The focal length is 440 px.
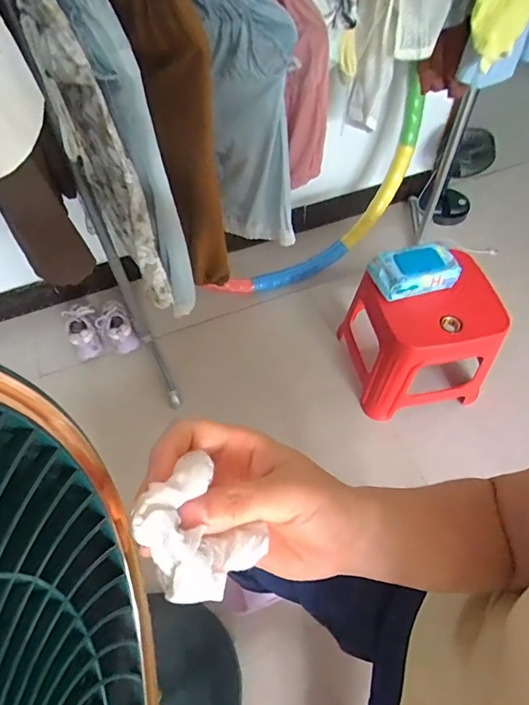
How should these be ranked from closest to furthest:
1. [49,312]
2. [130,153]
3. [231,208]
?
[130,153], [231,208], [49,312]

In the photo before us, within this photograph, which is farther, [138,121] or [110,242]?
[110,242]

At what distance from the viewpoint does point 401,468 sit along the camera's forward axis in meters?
1.195

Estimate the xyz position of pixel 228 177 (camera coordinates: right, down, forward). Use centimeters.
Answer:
(-6.8, -33.3, 82.7)

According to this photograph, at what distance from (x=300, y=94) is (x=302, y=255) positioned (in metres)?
0.737

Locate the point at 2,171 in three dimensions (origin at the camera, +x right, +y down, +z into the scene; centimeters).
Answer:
(-28.8, -20.0, 48.0)

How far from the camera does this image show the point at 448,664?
38.1 cm

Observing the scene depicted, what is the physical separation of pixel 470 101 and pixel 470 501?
1.129m

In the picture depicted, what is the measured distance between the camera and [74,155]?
709mm

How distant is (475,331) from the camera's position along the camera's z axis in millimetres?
887

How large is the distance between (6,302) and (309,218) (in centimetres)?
94.0

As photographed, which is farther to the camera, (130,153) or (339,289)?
(339,289)

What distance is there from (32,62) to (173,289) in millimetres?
384

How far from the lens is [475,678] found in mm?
356

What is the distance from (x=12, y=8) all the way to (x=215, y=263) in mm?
500

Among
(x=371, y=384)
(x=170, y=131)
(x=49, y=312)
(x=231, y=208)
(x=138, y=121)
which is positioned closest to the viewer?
(x=138, y=121)

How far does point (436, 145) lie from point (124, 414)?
4.042 ft

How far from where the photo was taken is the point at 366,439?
1194 millimetres

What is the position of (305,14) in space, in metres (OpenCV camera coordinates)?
(0.056, -0.461, 0.594)

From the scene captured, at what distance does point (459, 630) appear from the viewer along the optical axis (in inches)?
15.25

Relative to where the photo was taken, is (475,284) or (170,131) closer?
(170,131)

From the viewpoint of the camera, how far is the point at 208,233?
85.8cm

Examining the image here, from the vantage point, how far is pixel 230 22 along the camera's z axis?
1.955 feet
